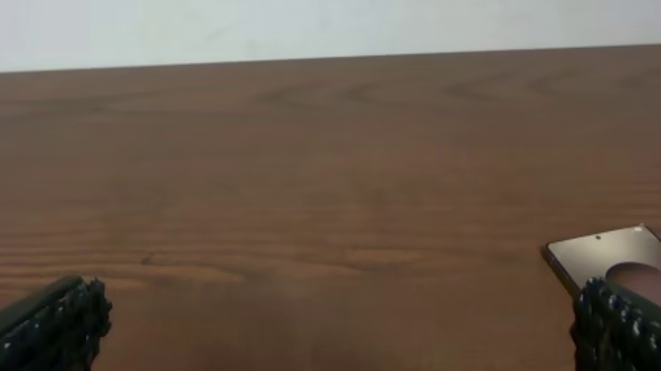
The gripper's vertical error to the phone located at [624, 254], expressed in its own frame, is 14cm down.
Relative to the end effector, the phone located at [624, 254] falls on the right.
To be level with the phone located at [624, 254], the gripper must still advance 19cm.
